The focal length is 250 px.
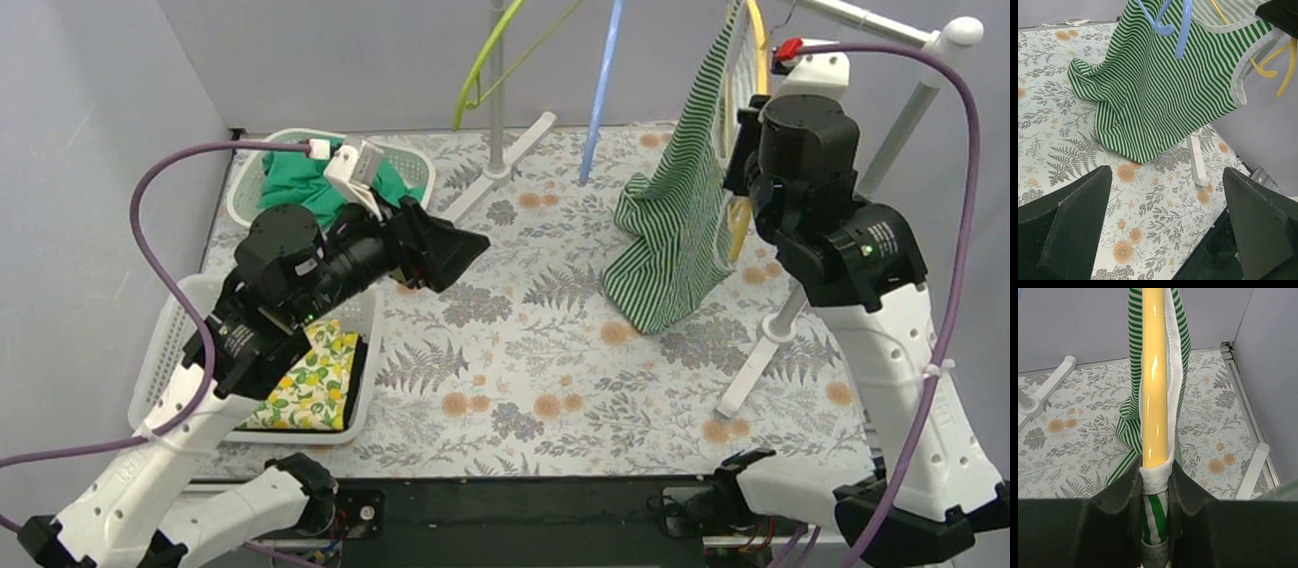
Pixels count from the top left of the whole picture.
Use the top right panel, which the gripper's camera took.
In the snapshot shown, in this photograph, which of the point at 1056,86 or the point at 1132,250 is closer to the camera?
the point at 1132,250

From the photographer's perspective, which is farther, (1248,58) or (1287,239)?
(1248,58)

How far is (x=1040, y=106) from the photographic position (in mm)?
572

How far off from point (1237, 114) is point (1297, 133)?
189mm

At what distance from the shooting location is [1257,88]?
28.66 inches

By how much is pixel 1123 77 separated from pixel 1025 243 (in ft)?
1.841

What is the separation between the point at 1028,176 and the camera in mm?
480

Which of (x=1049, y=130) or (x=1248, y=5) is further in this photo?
(x=1049, y=130)

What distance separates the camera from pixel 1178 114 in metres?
0.501

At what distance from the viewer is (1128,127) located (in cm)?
60.8

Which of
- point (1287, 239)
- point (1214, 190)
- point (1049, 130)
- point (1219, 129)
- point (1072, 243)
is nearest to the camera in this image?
point (1287, 239)

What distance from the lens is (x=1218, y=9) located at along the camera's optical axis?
384 millimetres

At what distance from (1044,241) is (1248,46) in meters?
0.381

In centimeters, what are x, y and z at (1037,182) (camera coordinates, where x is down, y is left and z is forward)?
(8.1, 23.2, 48.3)

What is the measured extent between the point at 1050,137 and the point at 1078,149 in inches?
2.50

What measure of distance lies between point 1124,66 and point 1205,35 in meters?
0.231

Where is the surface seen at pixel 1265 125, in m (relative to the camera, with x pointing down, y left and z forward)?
(-0.044, -0.335, 0.756)

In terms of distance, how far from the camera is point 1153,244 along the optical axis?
52.4 centimetres

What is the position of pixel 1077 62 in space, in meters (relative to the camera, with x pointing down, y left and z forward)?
(-0.202, 0.208, 0.651)

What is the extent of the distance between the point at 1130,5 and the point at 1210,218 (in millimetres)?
520

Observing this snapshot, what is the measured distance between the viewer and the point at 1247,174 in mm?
791

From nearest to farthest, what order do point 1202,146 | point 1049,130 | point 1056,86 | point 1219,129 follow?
point 1049,130
point 1056,86
point 1202,146
point 1219,129

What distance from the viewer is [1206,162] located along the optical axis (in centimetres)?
72.8
